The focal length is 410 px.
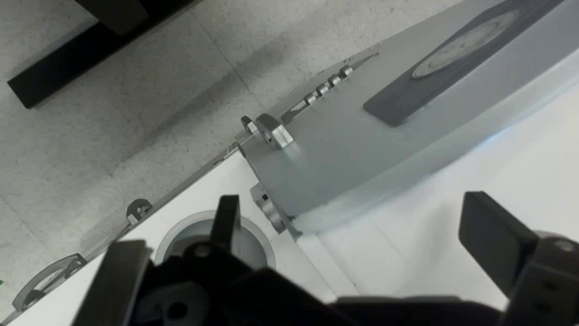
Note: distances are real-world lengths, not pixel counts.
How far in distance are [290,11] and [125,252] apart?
95.9cm

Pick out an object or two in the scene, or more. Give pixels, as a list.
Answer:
- door (335, 141)

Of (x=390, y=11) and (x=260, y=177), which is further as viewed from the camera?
(x=390, y=11)

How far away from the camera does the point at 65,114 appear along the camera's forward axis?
0.93m

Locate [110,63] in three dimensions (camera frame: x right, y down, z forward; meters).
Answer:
(-0.415, -0.231, 0.938)

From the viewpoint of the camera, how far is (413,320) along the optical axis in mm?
91

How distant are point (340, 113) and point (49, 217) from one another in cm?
90.3

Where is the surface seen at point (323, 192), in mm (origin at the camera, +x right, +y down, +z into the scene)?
(14, 12, 169)

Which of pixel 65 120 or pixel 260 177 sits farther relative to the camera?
pixel 65 120

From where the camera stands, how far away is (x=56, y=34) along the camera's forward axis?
3.003 ft

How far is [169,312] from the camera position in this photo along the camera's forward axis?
11.0 centimetres

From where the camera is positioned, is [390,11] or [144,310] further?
[390,11]

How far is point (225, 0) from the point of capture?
96.1 centimetres

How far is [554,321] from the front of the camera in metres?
0.08

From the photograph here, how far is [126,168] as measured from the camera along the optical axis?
3.162 ft

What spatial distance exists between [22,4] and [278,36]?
0.58 meters

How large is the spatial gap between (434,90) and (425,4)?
957 mm

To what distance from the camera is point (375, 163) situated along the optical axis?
15.7 cm
